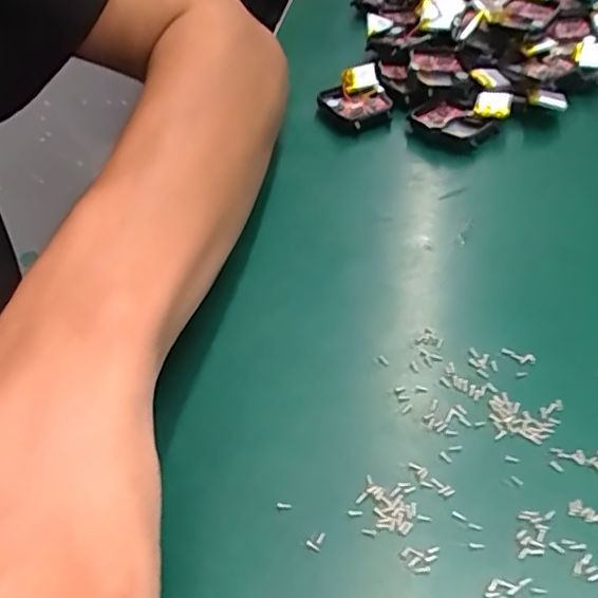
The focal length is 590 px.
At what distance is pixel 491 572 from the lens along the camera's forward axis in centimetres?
18.1

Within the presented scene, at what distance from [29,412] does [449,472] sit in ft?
0.45

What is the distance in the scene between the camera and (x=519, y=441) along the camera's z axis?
210 mm

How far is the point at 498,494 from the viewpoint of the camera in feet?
0.65

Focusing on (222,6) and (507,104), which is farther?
(507,104)

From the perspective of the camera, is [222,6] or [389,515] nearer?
[389,515]

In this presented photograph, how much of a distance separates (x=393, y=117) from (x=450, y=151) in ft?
0.14

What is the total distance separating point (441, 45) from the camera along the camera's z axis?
14.95 inches

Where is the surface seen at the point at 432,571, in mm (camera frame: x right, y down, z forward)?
(41, 84, 182)

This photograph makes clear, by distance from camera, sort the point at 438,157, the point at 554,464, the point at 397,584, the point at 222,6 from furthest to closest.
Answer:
1. the point at 438,157
2. the point at 222,6
3. the point at 554,464
4. the point at 397,584

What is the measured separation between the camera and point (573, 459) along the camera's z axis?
0.666 ft

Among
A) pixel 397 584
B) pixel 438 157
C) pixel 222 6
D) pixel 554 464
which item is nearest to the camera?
pixel 397 584

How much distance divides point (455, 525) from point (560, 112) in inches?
9.62

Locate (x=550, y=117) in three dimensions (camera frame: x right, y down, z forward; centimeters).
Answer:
(14.4, -10.4, 33.9)

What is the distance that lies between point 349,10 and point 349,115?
0.578 ft

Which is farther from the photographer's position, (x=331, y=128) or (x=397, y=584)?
(x=331, y=128)

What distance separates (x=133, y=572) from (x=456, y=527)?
11.1 centimetres

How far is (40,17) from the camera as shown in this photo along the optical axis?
259 millimetres

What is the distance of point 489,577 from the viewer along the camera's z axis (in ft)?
0.59

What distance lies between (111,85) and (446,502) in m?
1.79

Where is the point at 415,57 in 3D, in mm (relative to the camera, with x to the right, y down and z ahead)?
(71, -148, 362)

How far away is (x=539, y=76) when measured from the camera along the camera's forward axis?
348 millimetres

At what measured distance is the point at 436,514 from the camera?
19.4cm
